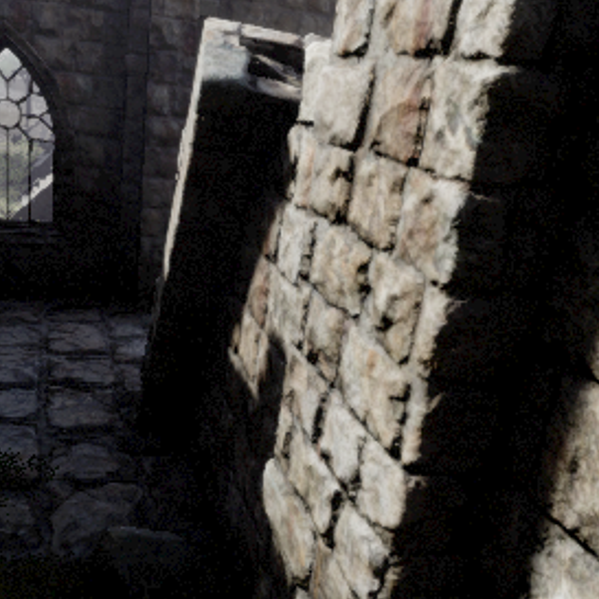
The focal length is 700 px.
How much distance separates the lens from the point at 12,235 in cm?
1150

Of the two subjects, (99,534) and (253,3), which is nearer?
(99,534)

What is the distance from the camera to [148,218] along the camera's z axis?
37.2 ft

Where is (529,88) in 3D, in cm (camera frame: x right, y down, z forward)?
(64, -59, 209)

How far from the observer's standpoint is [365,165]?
279 centimetres

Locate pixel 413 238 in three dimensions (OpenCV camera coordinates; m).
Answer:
(0.37, -0.20, 2.42)

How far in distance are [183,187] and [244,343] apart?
1285mm

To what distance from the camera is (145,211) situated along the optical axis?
11.3 metres

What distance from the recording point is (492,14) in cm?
206

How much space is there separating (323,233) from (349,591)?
1.52m

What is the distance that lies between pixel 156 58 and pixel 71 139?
1912mm

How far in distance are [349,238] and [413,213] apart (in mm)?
509

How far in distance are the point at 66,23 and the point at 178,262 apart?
682 cm

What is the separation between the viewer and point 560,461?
2.21 metres

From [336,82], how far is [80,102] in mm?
9270

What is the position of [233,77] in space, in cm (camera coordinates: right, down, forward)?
(-46, -145, 473)

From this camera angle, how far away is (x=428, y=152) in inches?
92.5

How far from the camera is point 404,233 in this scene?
247 cm

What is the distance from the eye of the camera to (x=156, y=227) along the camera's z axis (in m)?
11.4
